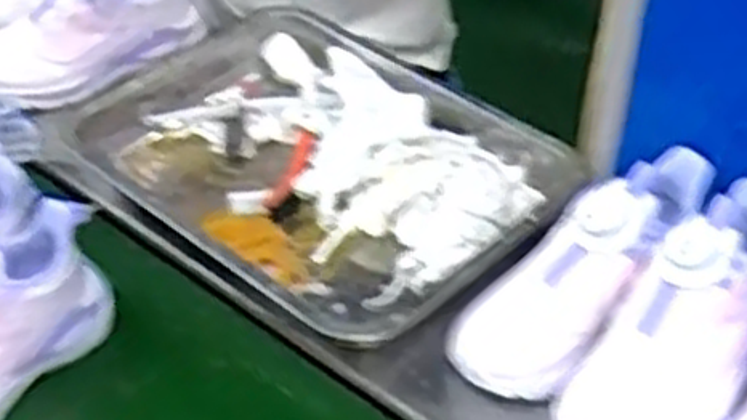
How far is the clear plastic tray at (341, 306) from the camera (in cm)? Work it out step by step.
Opposite edges: (61, 131), (587, 175)
Actual span ~ 41.7 cm
Apparent span = sqrt((587 - 61)**2 + (175 - 131)**2) = 528 px
Focal length ~ 1130 px
Distance = focal length * actual span / apparent span = 1130 * 41.7 / 528 = 89.2 cm
